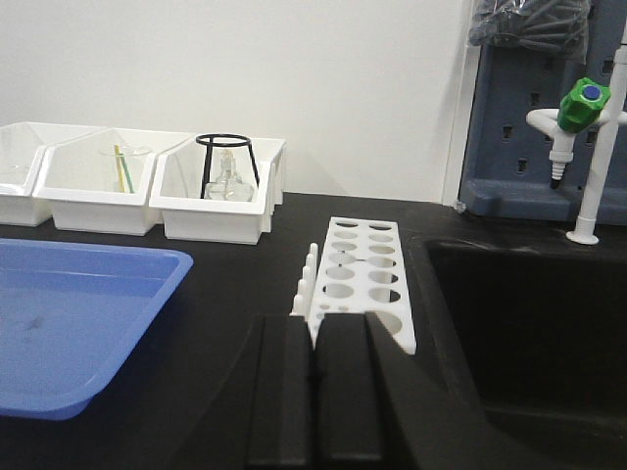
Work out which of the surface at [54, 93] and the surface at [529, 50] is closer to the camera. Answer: the surface at [529, 50]
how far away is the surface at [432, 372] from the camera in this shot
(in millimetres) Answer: 424 millimetres
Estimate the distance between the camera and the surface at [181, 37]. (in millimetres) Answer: 853 millimetres
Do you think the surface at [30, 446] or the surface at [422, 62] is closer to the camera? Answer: the surface at [30, 446]
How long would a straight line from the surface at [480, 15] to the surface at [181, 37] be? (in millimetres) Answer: 495 millimetres
